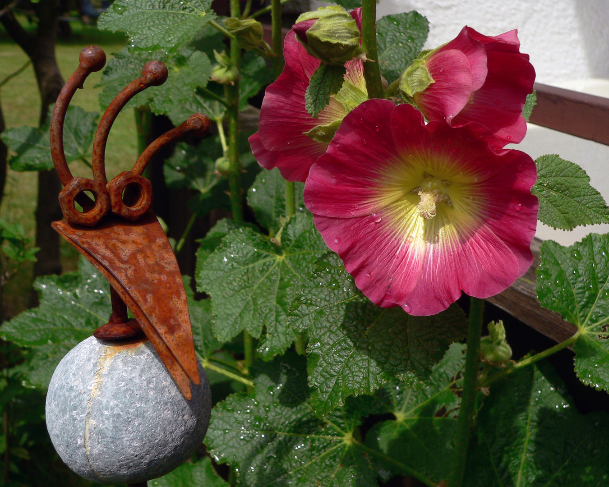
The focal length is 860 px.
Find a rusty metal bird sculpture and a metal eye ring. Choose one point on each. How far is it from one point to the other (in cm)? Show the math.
Rusty metal bird sculpture: at (128, 228), depth ≈ 37.4 cm
Metal eye ring: at (84, 201), depth ≈ 37.5 cm
Gap across the image ≈ 2.3 cm
Depth gap = 37.5 − 37.4 = 0.1 cm
Straight-line distance = √(gap across the image² + depth gap²) = √(2.3² + 0.1²) = 2.3 cm
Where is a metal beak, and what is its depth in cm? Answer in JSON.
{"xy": [144, 283], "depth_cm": 35.9}
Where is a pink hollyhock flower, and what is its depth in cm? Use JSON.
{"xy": [421, 208], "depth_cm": 38.4}
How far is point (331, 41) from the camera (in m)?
0.367
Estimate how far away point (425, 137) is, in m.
0.365
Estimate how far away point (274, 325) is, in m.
0.575
